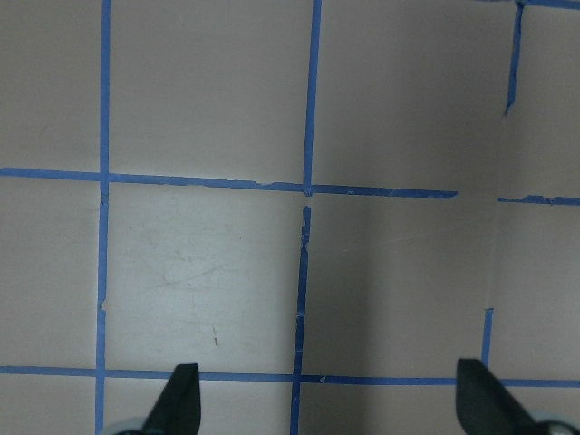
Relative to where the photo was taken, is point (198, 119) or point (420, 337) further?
point (420, 337)

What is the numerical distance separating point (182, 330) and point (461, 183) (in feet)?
1.269

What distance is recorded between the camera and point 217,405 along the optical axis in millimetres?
525

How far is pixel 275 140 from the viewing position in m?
0.499

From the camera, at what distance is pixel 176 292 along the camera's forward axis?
0.509 m

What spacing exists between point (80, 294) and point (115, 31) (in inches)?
12.16

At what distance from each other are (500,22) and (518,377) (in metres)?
0.446

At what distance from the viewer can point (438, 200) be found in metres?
0.517

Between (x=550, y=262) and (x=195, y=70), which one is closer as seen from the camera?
(x=195, y=70)

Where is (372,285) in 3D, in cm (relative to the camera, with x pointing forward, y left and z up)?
(52.2, -10.0, -8.2)

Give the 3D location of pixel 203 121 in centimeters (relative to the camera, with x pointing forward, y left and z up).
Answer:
(49.2, 10.4, 11.4)

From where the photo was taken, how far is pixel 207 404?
524mm

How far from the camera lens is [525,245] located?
0.529 meters

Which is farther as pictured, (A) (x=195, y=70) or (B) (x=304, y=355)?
(B) (x=304, y=355)

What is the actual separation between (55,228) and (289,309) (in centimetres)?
29.3

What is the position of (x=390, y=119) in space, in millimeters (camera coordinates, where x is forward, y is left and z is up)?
(505, -117, 120)

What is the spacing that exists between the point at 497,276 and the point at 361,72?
306 millimetres

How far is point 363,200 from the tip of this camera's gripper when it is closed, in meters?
0.368

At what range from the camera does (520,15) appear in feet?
1.647

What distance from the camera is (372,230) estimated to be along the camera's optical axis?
516mm

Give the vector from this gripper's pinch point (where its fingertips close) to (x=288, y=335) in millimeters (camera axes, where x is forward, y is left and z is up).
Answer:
(362, 17, -87)

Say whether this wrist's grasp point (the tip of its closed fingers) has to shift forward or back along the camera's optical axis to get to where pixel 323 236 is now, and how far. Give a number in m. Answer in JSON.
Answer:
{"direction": "forward", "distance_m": 0.353}

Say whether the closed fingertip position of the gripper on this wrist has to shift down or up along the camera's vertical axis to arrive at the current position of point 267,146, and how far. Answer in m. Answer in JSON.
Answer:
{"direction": "up", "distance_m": 0.144}

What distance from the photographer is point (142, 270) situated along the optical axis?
50.4cm

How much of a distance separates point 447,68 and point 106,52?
39.8 centimetres
